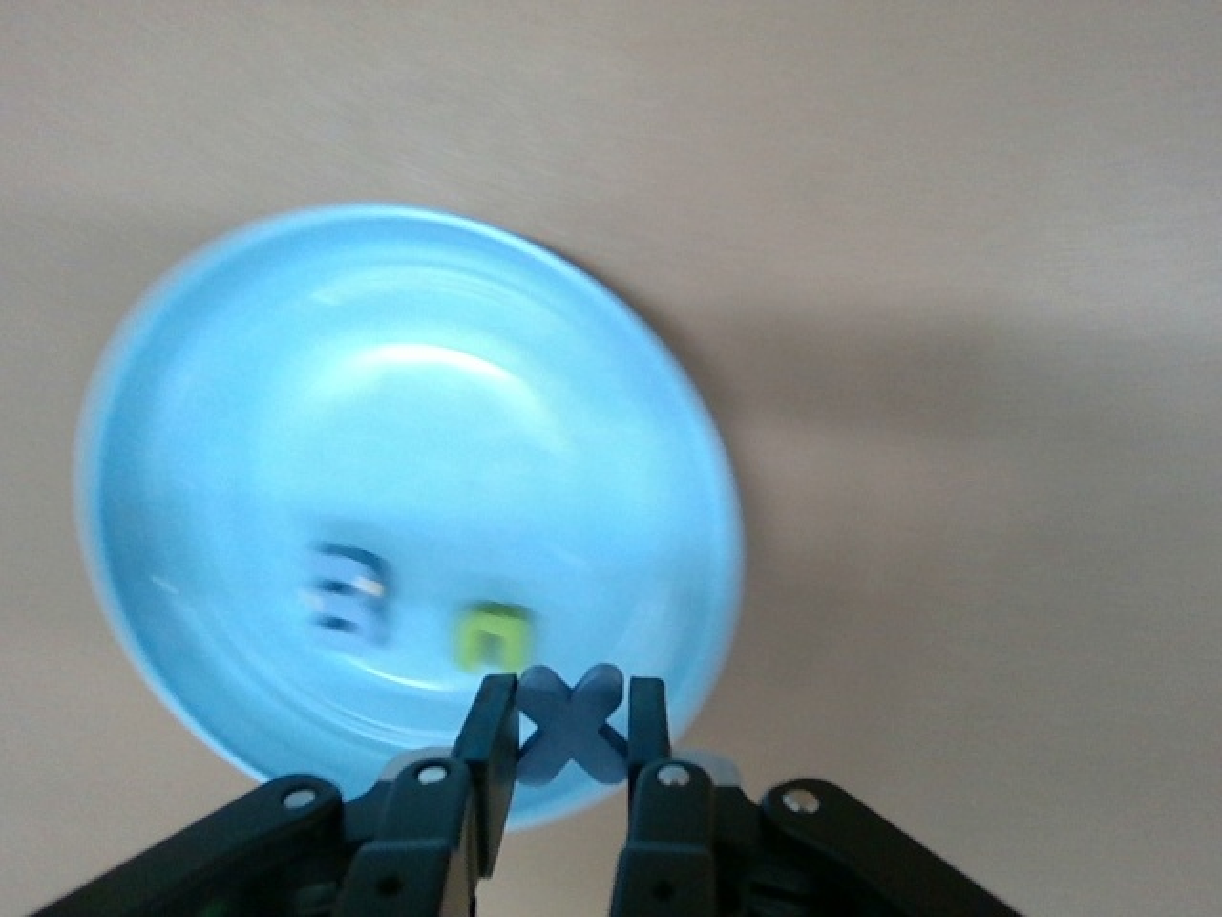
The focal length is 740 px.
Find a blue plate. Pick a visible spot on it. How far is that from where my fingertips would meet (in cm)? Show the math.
Where the fingertips would meet: at (570, 746), depth ≈ 16.4 cm
Blue plate: at (396, 463), depth ≈ 23.6 cm
Forward = object depth - fingertip depth = 23.6 - 16.4 = 7.2 cm
Right of the fingertips ≈ -6.0 cm
Down from the fingertips ≈ -6.3 cm
Distance = √(forward² + right² + down²) = √(7.2² + (-6.0)² + (-6.3)²) = 11.3 cm
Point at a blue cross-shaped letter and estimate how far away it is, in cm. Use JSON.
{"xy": [575, 730], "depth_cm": 15.0}
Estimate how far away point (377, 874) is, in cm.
8.8
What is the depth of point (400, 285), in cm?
21.9
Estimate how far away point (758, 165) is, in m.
0.210
